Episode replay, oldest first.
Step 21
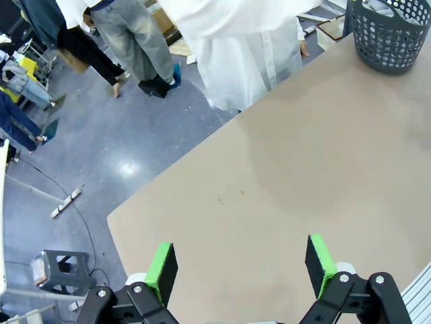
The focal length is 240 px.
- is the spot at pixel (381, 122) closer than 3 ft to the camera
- yep
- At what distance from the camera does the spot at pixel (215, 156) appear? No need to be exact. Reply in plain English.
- Roughly 2 ft from the viewpoint.
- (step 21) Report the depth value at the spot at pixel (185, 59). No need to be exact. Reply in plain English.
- Close to 7 ft.
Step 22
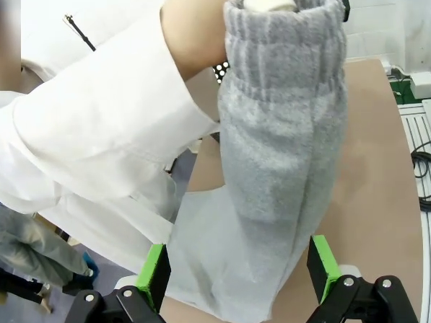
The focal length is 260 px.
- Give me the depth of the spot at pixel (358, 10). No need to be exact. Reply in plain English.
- Approximately 4 ft.
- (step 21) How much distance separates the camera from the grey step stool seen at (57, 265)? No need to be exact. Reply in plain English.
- The camera is 4 ft from the grey step stool seen at (57, 265).
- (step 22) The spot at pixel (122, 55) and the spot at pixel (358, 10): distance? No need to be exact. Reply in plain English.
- That's roughly 6 ft.
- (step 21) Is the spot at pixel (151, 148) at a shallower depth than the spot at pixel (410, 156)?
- nope
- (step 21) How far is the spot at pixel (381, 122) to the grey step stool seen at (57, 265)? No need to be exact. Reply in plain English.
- It's about 6 ft.
